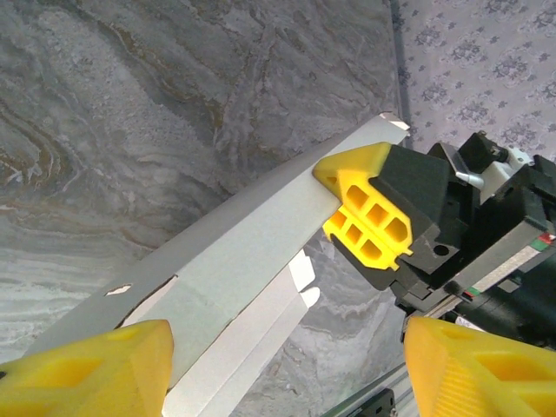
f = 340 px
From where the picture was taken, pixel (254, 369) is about 345 millimetres away.
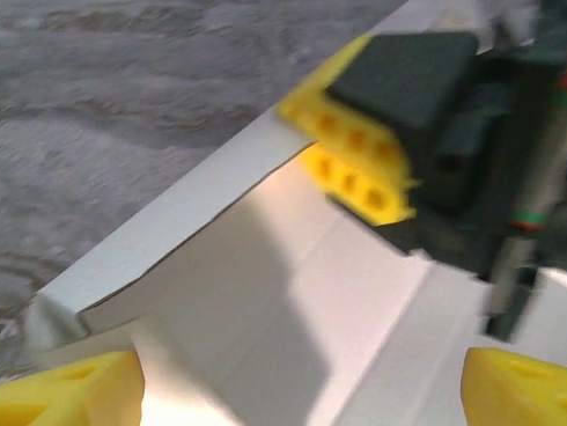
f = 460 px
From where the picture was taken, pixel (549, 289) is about 253 millimetres away.
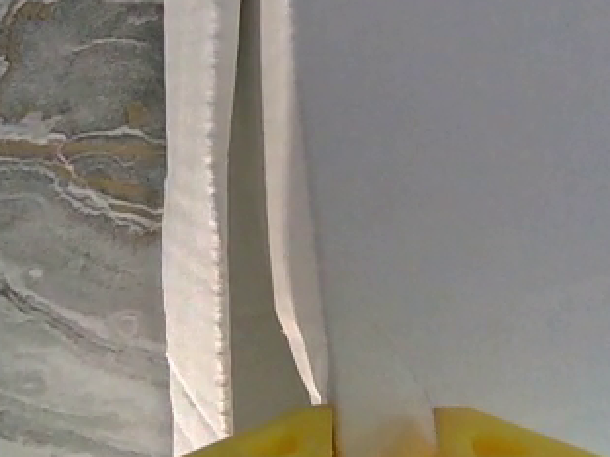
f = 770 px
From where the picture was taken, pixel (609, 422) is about 116 millimetres away.
